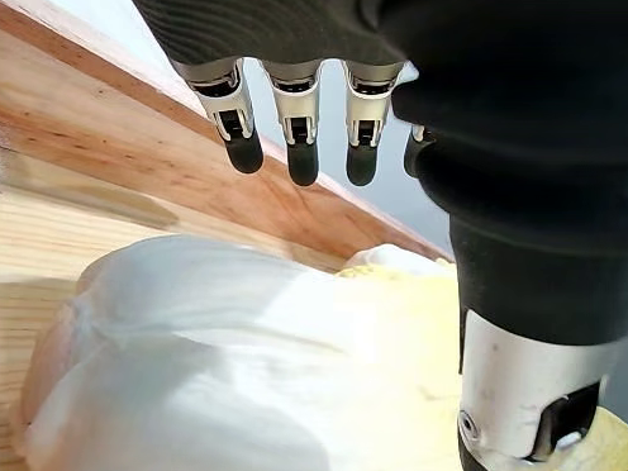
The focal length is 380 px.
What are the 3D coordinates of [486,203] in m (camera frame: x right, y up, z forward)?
(0.025, 0.005, 0.055)

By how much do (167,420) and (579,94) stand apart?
113mm

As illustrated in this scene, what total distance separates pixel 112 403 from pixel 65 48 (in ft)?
0.451

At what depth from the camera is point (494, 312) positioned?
0.066 meters

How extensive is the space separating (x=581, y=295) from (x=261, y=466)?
0.312 feet

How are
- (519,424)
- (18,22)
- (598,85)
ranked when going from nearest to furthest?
1. (598,85)
2. (519,424)
3. (18,22)

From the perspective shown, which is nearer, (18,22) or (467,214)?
(467,214)

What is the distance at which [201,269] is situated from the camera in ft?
0.432

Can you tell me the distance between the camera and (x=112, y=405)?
103 mm

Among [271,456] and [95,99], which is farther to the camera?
[95,99]

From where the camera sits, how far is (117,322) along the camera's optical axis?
4.59 inches

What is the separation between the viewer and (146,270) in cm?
12.7

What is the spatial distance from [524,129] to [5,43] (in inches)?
7.19

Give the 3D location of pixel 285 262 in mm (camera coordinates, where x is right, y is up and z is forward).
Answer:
(-11, -11, 152)

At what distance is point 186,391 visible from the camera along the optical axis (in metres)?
0.108

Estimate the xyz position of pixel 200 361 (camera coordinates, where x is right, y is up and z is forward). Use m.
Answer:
(-0.033, -0.038, 0.113)

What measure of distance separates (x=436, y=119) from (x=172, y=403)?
9.8 cm

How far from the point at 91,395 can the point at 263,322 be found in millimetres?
51

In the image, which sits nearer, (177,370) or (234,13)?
(234,13)

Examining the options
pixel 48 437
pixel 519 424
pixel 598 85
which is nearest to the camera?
pixel 598 85

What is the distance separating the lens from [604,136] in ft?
0.140

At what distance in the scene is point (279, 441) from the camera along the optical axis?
11.0cm

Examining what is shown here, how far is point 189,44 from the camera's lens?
97mm
